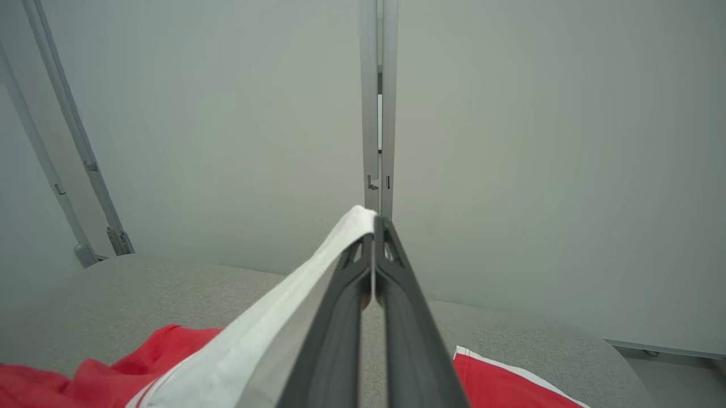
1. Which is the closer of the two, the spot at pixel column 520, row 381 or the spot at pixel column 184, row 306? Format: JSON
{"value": "spot at pixel column 520, row 381"}
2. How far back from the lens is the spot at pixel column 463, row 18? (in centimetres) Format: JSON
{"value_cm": 31.4}
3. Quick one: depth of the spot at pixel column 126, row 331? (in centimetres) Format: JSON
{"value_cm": 39.1}
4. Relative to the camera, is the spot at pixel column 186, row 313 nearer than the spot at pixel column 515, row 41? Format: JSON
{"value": false}
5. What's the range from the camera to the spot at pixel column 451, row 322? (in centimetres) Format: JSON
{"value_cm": 40.9}
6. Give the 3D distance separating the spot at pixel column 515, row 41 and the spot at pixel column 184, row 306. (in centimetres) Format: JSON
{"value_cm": 58.8}
